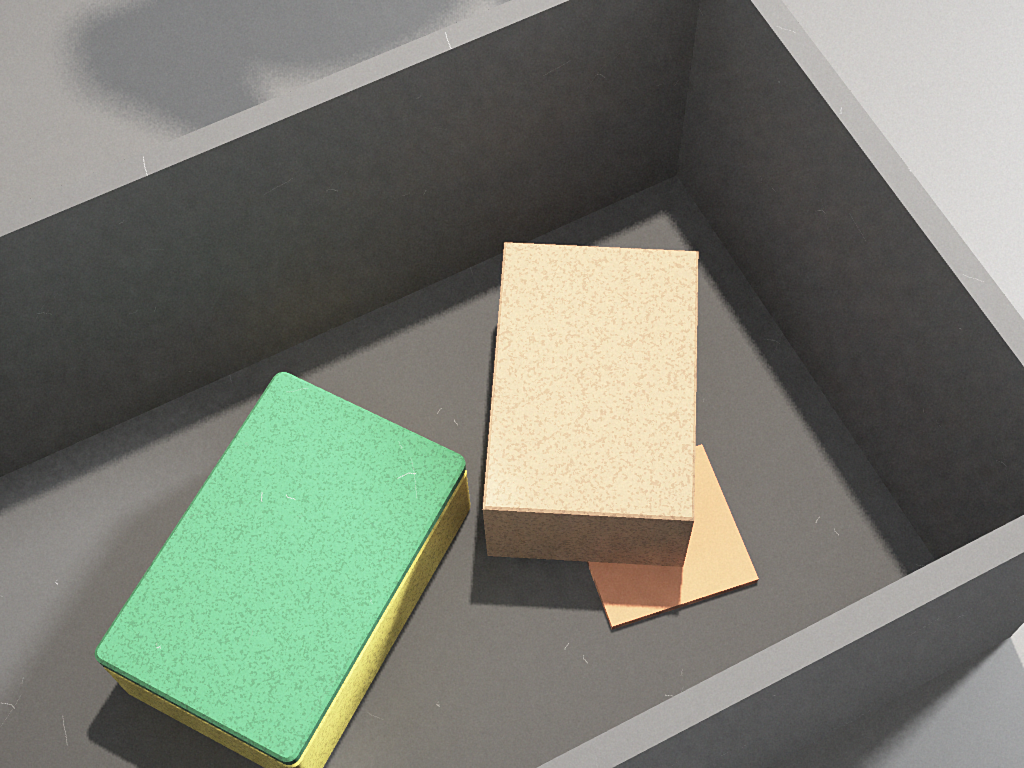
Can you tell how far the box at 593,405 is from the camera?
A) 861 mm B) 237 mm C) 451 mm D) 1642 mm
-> C)
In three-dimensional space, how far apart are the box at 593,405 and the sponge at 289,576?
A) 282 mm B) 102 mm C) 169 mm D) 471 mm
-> B)
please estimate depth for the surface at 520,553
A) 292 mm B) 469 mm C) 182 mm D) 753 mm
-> B)
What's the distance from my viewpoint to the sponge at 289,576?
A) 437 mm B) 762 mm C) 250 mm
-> A)
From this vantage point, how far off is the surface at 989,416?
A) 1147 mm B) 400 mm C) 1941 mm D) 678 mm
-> B)
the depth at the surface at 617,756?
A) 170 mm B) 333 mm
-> B)
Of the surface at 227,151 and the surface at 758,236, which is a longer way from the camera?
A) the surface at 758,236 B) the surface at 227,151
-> A)
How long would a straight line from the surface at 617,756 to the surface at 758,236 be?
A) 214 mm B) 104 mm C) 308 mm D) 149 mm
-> A)
